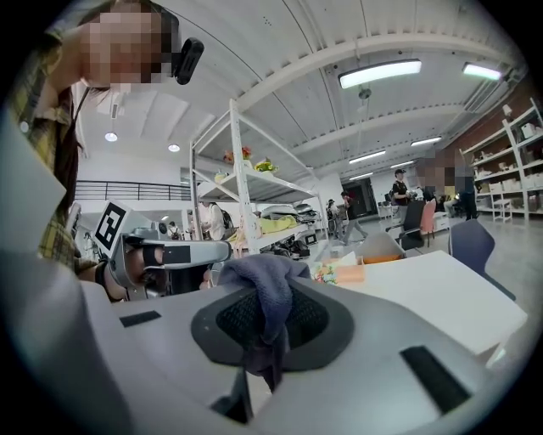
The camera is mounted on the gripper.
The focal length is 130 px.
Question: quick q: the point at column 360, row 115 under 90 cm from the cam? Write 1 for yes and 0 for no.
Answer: 0

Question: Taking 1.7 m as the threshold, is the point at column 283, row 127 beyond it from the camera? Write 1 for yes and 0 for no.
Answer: 1

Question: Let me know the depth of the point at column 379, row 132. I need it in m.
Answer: 2.528 m.

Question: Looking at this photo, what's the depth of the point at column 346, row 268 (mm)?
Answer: 514 mm.

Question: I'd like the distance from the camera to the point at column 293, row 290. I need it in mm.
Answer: 83 mm.

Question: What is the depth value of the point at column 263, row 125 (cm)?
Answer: 216.9 cm.

